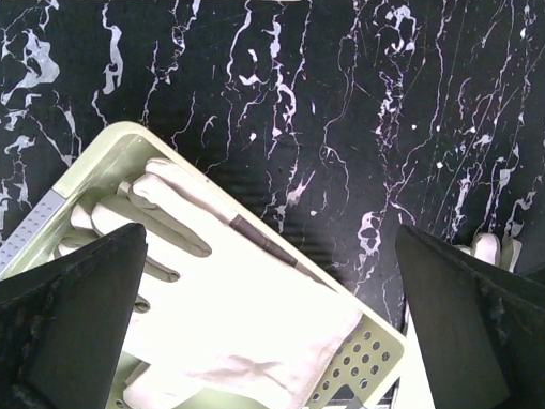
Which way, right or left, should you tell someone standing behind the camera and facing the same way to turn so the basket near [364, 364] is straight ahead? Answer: Right.
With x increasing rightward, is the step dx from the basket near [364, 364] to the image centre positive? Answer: No.
